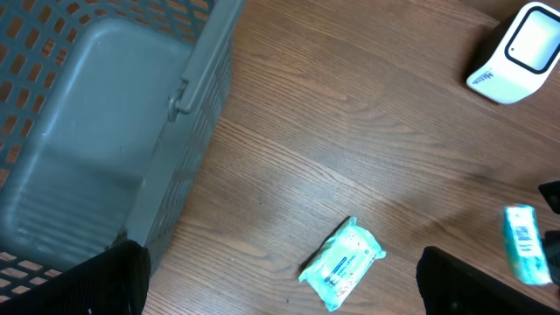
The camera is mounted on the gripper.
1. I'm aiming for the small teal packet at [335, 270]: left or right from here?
right
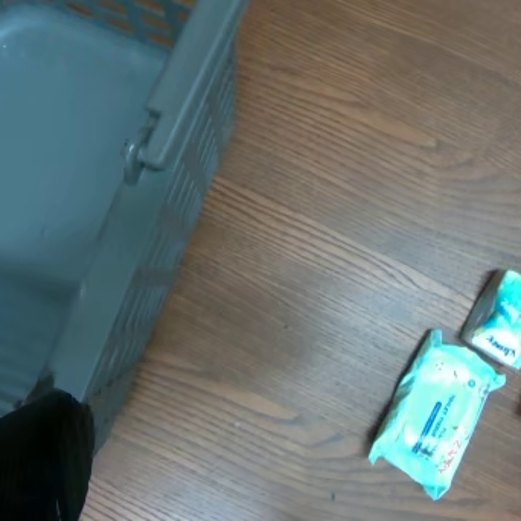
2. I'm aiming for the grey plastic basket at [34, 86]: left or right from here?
left
